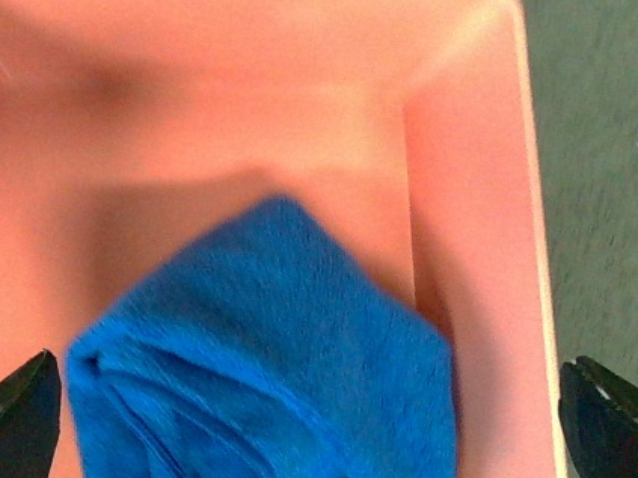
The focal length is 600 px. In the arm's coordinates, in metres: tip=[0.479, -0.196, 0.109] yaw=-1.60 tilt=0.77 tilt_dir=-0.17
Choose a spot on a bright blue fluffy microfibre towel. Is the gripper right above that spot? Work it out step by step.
Bright blue fluffy microfibre towel: pixel (255, 385)
Going straight down, the gripper lands at: (219, 377)
Offset right in the picture: about 0.014 m
Offset up in the picture: about -0.003 m
Picture right, in the arm's axes = (cos(yaw), sin(yaw)) = (cos(-1.60), sin(-1.60)) = (-0.029, -1.000)
Picture up, in the arm's axes = (-sin(yaw), cos(yaw)) = (1.000, -0.029)
Move = offset right * picture right + offset up * picture up = 0.014 * (-0.029, -1.000) + (-0.003) * (1.000, -0.029) = (-0.003, -0.014) m
New position = tip + move = (0.479, -0.196) + (-0.003, -0.014) = (0.476, -0.210) m
Distance to move = sqrt((-0.003)^2 + (-0.014)^2) = 0.014 m
Lined up (within 0.02 m)? 0.014 < 0.02, so yes
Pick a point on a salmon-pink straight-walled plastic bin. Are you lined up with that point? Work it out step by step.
Salmon-pink straight-walled plastic bin: pixel (88, 103)
Going straight down, the gripper lands at: (219, 377)
Offset right in the picture: about -0.066 m
Offset up in the picture: about 0.139 m
Picture right, in the arm's axes = (cos(yaw), sin(yaw)) = (cos(-1.60), sin(-1.60)) = (-0.029, -1.000)
Picture up, in the arm's axes = (-sin(yaw), cos(yaw)) = (1.000, -0.029)
Move = offset right * picture right + offset up * picture up = -0.066 * (-0.029, -1.000) + 0.139 * (1.000, -0.029) = (0.141, 0.062) m
New position = tip + move = (0.479, -0.196) + (0.141, 0.062) = (0.620, -0.134) m
Distance to move = sqrt(0.141^2 + 0.062^2) = 0.154 m
Lined up (within 0.02 m)? 0.154 >= 0.02, so no
